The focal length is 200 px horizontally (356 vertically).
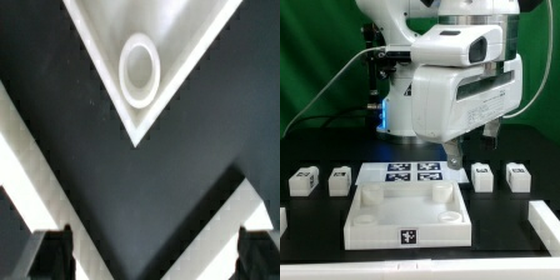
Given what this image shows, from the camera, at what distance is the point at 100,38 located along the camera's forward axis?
172 mm

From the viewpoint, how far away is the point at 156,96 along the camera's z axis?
15.8 cm

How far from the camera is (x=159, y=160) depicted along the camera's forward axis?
0.20 m

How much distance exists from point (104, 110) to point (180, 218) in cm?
10.0

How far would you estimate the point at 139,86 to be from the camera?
0.580ft

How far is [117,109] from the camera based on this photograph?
0.504 feet

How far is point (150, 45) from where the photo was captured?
151 millimetres

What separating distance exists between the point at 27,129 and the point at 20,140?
0.46 inches

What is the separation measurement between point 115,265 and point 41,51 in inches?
5.46

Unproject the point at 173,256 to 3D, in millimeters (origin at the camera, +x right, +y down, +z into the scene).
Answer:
(34, 72, 214)

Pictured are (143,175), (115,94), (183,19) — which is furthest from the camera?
(143,175)

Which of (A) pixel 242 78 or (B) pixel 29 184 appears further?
(A) pixel 242 78

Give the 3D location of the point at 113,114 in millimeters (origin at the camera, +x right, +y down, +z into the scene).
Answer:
(-27, -12, 185)

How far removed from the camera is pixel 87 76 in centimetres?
17.9

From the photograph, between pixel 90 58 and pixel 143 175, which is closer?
pixel 90 58

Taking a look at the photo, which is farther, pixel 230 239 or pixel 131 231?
pixel 131 231

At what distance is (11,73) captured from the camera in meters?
0.17

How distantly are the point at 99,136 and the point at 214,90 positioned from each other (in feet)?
0.36

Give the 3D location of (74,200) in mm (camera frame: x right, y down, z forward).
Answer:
(-67, 35, 197)

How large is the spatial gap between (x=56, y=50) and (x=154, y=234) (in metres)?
0.14

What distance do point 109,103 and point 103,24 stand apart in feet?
0.13

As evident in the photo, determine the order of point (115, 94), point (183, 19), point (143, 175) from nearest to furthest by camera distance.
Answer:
1. point (115, 94)
2. point (183, 19)
3. point (143, 175)

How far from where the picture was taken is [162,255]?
213 mm
